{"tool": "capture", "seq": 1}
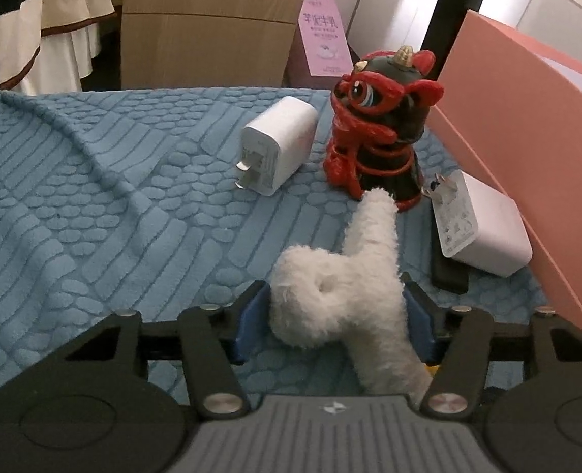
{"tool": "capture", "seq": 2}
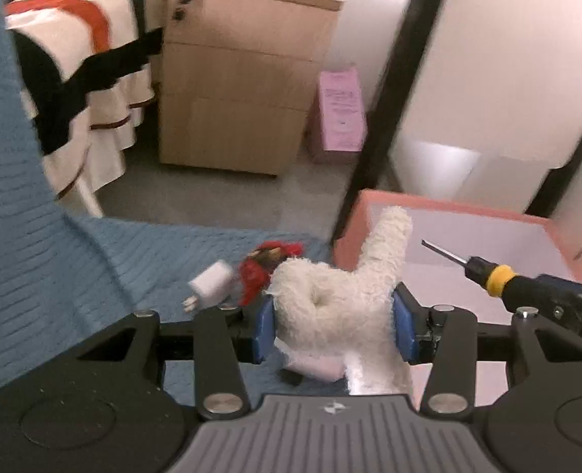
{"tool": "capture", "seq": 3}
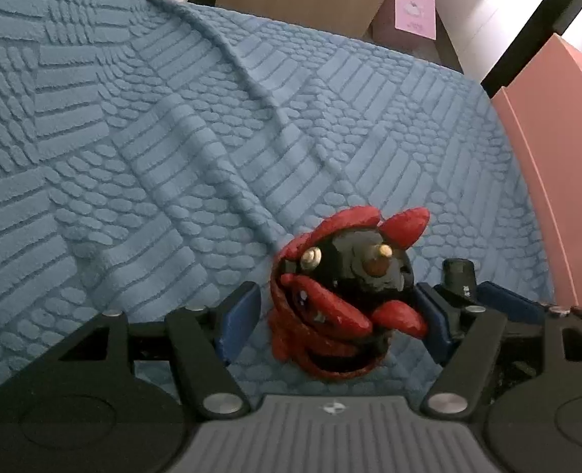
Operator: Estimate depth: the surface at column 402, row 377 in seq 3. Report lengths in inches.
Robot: 8.0
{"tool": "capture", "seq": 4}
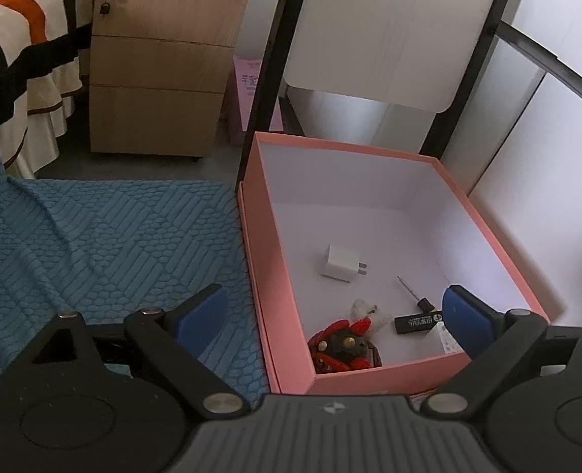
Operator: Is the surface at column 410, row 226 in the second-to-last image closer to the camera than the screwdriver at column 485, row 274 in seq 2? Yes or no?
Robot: yes
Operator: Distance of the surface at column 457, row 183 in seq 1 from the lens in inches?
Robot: 8.0
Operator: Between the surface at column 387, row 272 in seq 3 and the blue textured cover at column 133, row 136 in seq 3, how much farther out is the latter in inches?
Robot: 3.8
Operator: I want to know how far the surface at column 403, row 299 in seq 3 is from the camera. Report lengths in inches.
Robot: 5.1
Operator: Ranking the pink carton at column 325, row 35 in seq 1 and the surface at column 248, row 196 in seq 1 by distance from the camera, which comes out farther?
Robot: pink carton at column 325, row 35 in seq 1
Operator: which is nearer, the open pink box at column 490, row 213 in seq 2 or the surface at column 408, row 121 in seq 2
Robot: surface at column 408, row 121 in seq 2
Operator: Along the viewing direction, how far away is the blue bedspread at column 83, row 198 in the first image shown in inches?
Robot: 7.7
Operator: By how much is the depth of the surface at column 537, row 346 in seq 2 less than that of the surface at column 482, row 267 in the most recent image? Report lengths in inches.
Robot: 16.2
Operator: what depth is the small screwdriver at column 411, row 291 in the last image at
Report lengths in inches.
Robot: 20.3
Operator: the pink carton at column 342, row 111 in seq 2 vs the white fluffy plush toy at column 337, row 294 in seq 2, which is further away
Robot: pink carton
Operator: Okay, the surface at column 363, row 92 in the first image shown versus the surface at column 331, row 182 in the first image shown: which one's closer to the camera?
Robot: surface at column 363, row 92 in the first image shown
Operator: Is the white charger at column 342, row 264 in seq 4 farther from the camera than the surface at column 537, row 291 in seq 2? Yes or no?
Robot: yes
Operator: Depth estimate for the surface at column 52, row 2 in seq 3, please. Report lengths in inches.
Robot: 5.8
